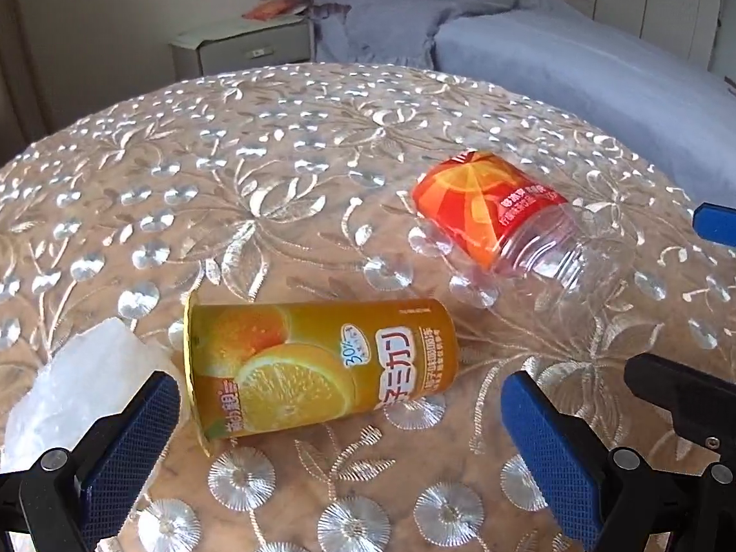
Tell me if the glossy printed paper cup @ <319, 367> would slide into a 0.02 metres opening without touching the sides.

no

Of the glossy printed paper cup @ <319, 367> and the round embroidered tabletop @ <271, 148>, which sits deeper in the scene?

the round embroidered tabletop

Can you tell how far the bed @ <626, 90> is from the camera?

64.0 centimetres

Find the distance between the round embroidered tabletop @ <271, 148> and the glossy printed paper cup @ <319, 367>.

22.5 centimetres

